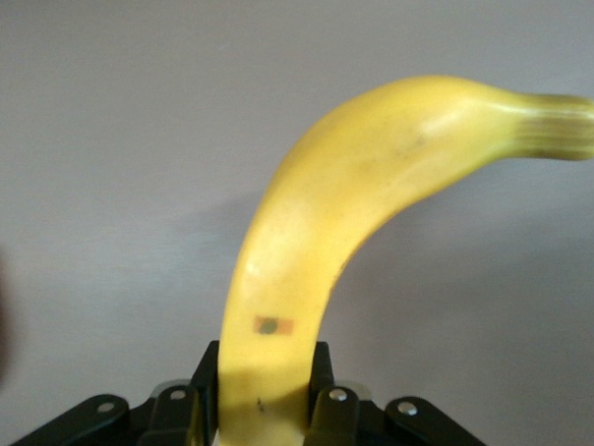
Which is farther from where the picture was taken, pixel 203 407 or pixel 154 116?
pixel 154 116

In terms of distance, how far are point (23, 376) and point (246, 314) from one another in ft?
0.851

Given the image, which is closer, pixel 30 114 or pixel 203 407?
pixel 203 407

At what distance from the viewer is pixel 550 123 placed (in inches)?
4.62

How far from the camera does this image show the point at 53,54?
10.94 inches

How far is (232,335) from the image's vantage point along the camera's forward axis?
4.91 inches

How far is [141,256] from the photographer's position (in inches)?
10.78

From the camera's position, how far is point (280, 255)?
0.383 feet

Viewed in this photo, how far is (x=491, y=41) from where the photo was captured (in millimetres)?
254

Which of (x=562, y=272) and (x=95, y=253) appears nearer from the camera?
(x=562, y=272)

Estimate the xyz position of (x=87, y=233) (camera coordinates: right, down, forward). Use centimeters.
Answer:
(-14.9, 0.8, 27.7)

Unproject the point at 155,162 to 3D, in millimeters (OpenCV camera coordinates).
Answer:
(-99, -42, 273)

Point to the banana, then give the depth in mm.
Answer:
(351, 203), 113 mm

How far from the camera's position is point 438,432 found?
0.327ft

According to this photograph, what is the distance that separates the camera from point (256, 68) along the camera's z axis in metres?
0.266

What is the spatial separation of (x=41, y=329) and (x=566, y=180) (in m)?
0.373

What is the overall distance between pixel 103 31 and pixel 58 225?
0.141 m

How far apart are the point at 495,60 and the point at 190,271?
24.4 centimetres
